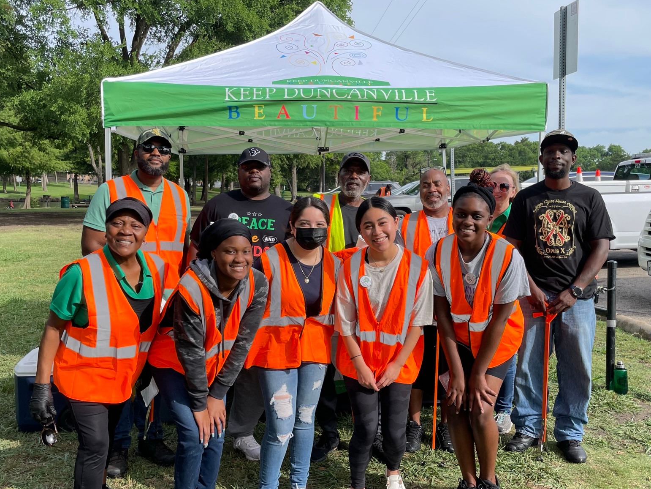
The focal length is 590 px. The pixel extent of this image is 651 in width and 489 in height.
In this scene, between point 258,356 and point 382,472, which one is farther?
point 382,472

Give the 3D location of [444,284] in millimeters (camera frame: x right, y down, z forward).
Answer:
(632, 211, 3095)

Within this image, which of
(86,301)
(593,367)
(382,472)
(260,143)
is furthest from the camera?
(260,143)

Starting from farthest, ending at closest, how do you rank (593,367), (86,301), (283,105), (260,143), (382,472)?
(260,143) → (593,367) → (283,105) → (382,472) → (86,301)

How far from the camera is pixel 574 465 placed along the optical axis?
11.7 feet

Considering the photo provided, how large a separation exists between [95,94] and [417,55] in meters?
17.5

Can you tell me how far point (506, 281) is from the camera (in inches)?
116

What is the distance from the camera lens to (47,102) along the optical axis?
2081 centimetres

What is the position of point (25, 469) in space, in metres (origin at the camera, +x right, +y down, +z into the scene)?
(-1.83, 1.38, 3.64)

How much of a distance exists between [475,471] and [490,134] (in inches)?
162

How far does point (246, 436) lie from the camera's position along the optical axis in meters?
3.79

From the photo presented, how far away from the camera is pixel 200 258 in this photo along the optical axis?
9.42 feet

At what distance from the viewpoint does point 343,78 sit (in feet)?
15.4

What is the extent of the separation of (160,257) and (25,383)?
1.37 meters

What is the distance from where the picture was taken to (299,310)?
301cm

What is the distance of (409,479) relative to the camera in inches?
136

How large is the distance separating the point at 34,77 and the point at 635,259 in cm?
2218

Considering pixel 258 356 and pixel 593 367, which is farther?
pixel 593 367

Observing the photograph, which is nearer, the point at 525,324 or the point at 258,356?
the point at 258,356

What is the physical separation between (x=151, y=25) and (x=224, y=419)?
23.5m

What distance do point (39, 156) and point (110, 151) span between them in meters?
40.7

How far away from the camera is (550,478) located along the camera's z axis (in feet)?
11.2

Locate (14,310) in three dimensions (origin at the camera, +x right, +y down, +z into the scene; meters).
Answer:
(-4.13, 0.87, 7.93)
